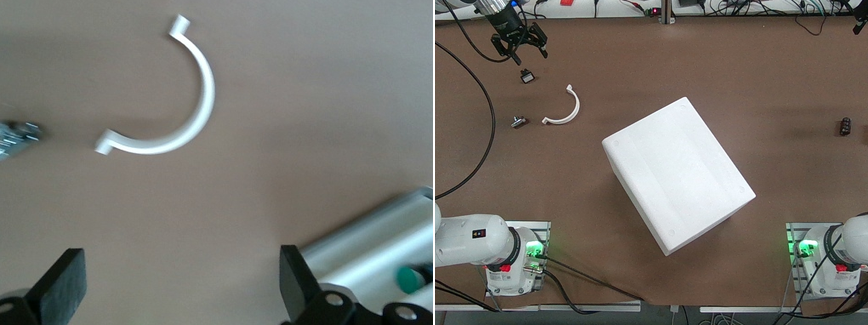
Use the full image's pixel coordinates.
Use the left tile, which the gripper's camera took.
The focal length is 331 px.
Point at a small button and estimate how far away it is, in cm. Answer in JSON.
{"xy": [11, 139], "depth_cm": 38.7}
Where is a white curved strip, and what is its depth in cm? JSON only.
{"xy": [205, 104], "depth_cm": 42.3}
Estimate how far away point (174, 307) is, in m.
0.563
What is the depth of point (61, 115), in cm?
40.6
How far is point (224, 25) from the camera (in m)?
0.405
